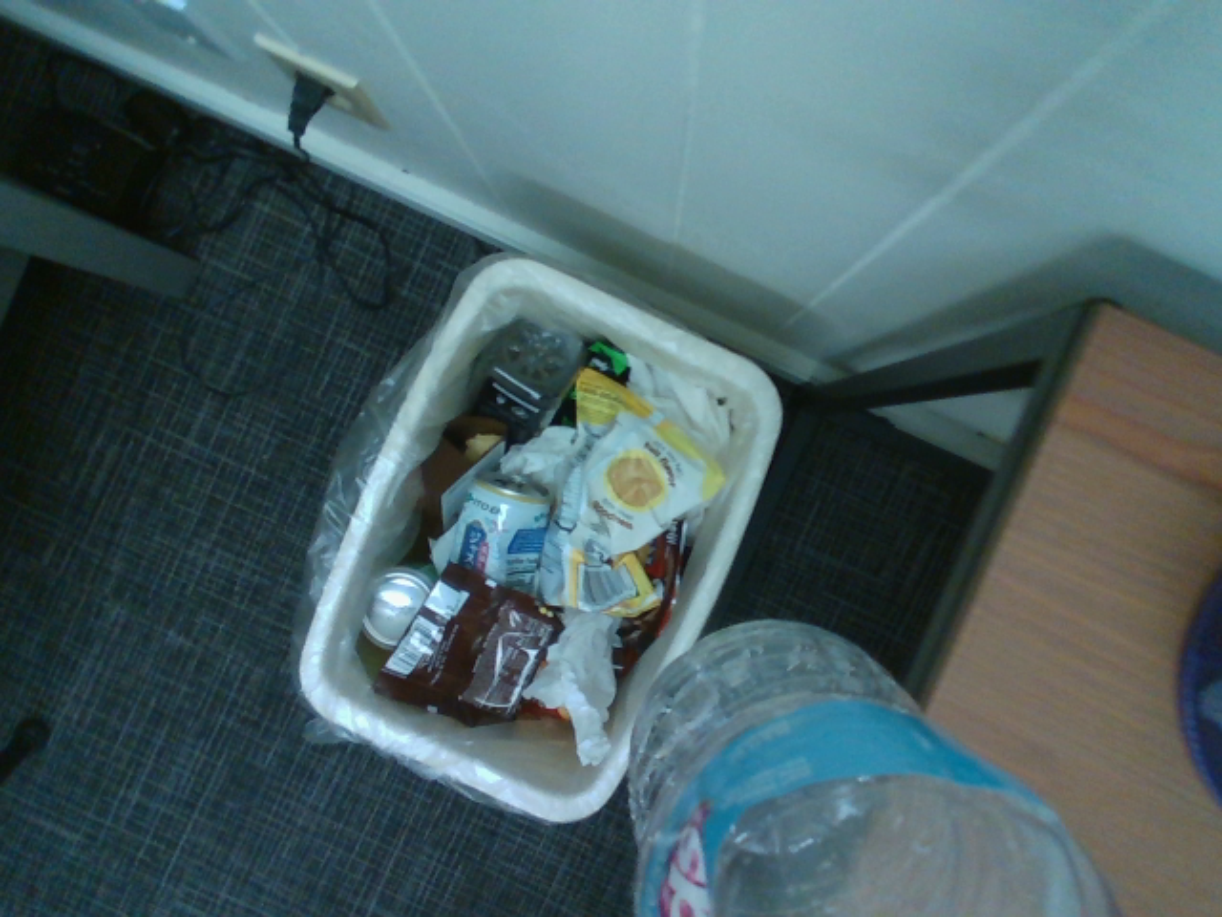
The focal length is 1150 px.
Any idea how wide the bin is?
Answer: around 9.1 in
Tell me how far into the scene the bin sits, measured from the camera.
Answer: around 29.2 in
